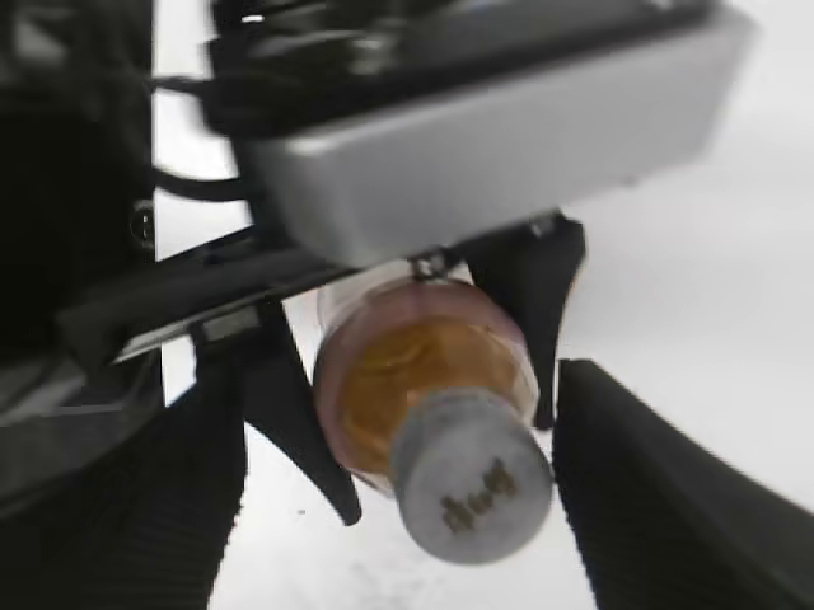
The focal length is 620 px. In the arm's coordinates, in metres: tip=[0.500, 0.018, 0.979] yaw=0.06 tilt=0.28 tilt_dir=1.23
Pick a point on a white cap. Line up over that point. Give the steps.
White cap: at (471, 489)
Where the gripper would land: (404, 412)
Offset right in the picture ≈ 0.010 m
Offset up in the picture ≈ -0.008 m
Picture right, in the arm's axes = (cos(yaw), sin(yaw)) = (cos(0.06), sin(0.06)) = (0.998, 0.060)
Picture up, in the arm's axes = (-sin(yaw), cos(yaw)) = (-0.060, 0.998)
Move = offset right × picture right + offset up × picture up = 0.010 × (0.998, 0.060) + (-0.008) × (-0.060, 0.998) = (0.010, -0.007) m
Goal = tip + move = (0.500, 0.018) + (0.010, -0.007) = (0.510, 0.011) m
Distance to move = √(0.010² + (-0.007)²) = 0.012 m
Lined up already (within 0.02 m)? 0.012 < 0.02, so yes
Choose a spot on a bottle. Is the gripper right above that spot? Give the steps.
Bottle: at (407, 369)
Where the gripper would land: (404, 412)
Offset right in the picture ≈ 0.003 m
Offset up in the picture ≈ 0.002 m
Picture right, in the arm's axes = (cos(yaw), sin(yaw)) = (cos(0.06), sin(0.06)) = (0.998, 0.060)
Picture up, in the arm's axes = (-sin(yaw), cos(yaw)) = (-0.060, 0.998)
Move = offset right × picture right + offset up × picture up = 0.003 × (0.998, 0.060) + 0.002 × (-0.060, 0.998) = (0.003, 0.002) m
Goal = tip + move = (0.500, 0.018) + (0.003, 0.002) = (0.503, 0.020) m
Distance to move = √(0.003² + 0.002²) = 0.004 m
Lined up (within 0.02 m)? 0.004 < 0.02, so yes
